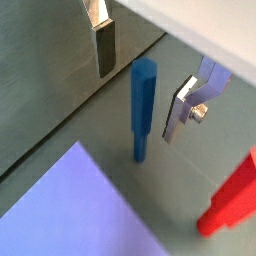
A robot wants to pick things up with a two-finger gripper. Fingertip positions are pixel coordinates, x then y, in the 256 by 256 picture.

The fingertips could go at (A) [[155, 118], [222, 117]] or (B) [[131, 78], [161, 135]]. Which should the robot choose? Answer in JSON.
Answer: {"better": "B", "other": "finger_hits_object"}

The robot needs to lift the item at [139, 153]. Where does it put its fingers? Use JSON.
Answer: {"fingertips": [[119, 103], [165, 106]]}

